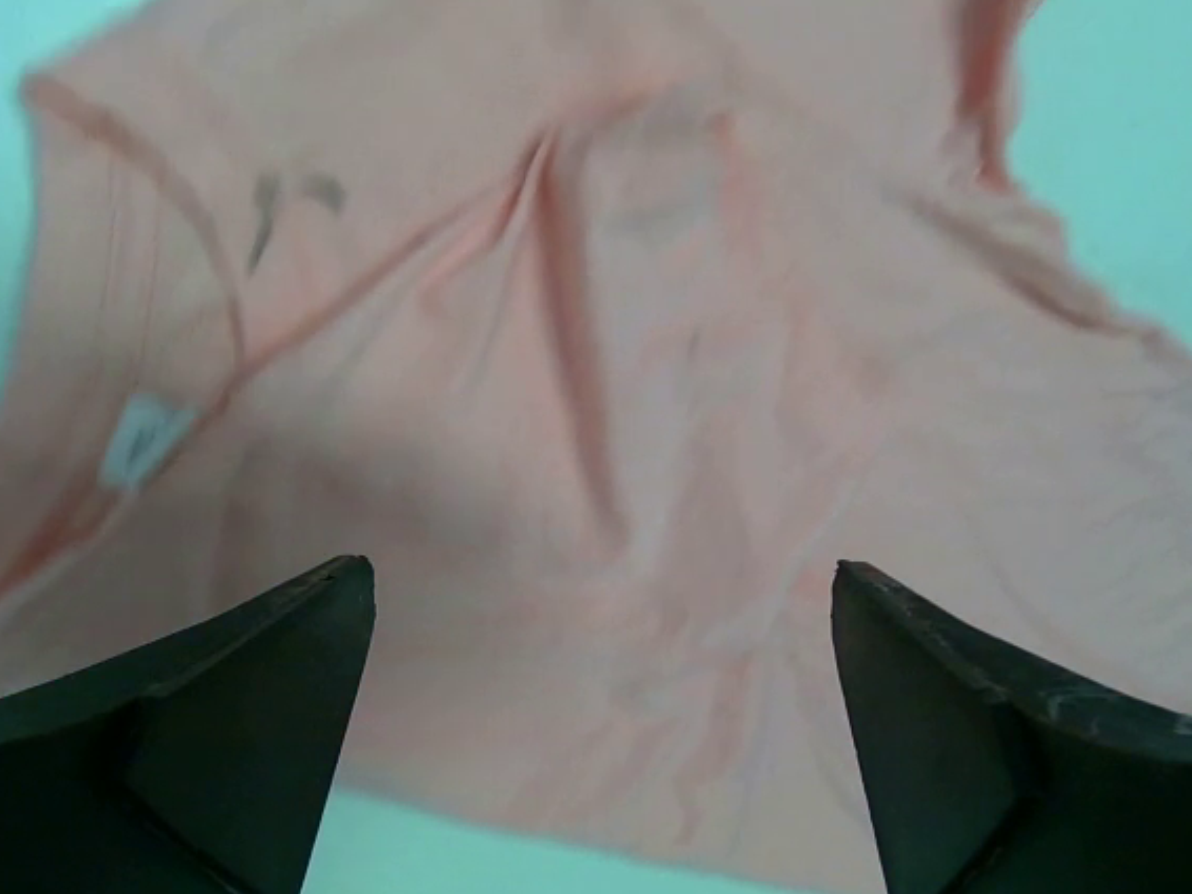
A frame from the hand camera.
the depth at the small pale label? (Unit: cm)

23.4 cm.

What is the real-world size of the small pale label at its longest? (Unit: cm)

2.8 cm.

